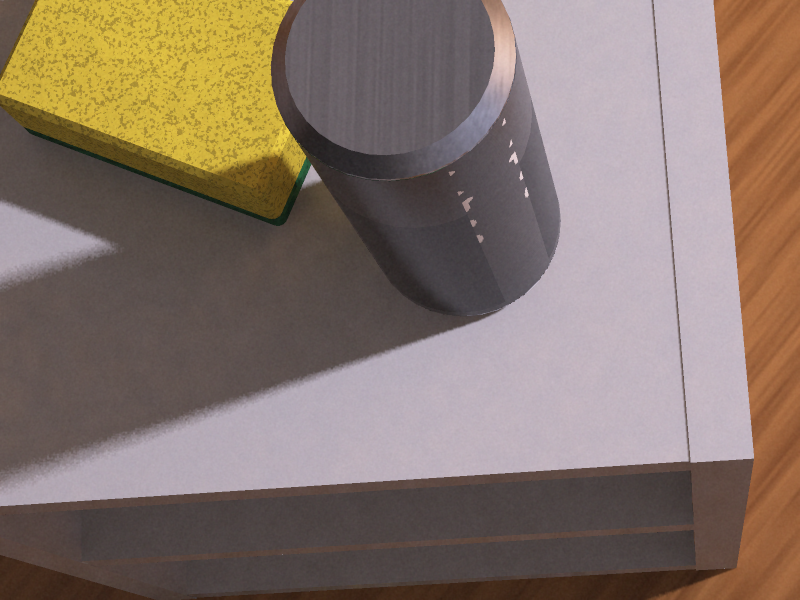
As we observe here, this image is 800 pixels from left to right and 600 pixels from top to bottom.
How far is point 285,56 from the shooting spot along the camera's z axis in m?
0.395

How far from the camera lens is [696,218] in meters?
0.510

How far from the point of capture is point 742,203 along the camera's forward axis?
2.663 feet

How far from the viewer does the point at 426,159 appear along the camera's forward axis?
0.387 m

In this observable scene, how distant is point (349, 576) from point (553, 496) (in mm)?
170

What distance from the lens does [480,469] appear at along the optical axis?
0.503 meters

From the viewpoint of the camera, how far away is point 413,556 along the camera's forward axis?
781 millimetres

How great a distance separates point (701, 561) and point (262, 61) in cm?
33.1

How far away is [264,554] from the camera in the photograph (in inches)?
26.06

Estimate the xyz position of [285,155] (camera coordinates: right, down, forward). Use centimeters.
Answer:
(-3.1, -3.9, 50.7)

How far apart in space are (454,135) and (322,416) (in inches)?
5.83

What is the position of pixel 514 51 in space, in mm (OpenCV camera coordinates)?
(24, -52, 391)

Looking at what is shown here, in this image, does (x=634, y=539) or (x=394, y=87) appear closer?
(x=394, y=87)

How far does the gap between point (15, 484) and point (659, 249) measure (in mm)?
192

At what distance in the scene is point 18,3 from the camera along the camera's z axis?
559 mm

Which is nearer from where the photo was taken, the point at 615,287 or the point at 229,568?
the point at 615,287

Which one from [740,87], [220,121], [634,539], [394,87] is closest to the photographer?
[394,87]
